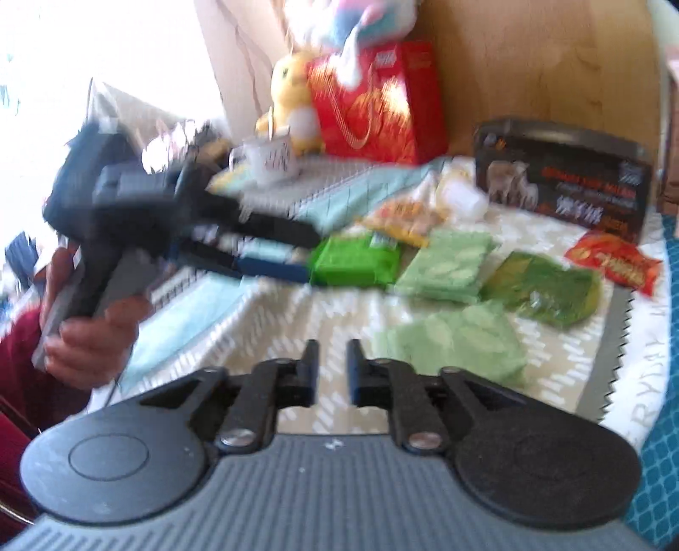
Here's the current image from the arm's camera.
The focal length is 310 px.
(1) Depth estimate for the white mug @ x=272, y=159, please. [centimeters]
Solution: 48.7 centimeters
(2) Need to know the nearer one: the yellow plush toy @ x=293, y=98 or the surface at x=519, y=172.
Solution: the surface at x=519, y=172
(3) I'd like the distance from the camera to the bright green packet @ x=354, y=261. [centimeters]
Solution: 24.8 centimeters
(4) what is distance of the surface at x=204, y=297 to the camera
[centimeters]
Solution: 29.1 centimeters
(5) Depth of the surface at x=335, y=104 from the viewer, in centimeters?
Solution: 48.5 centimeters
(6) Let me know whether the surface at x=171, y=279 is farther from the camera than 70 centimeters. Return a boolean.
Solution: false
